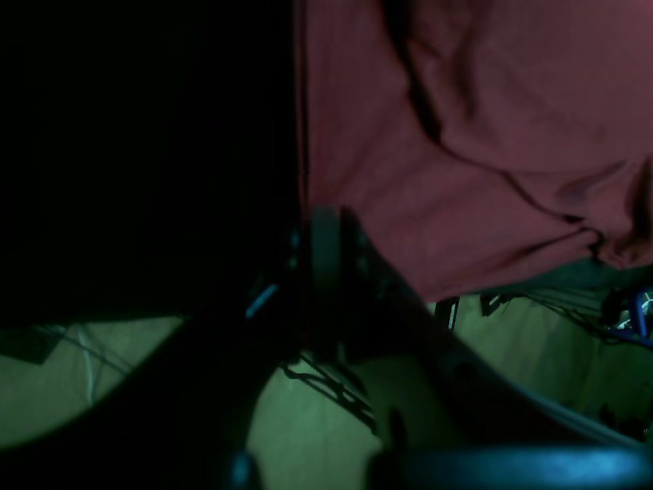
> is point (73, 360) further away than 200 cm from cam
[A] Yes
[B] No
B
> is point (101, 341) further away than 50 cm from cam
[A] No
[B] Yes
B
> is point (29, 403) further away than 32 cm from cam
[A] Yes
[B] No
A
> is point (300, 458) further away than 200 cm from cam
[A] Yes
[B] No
B
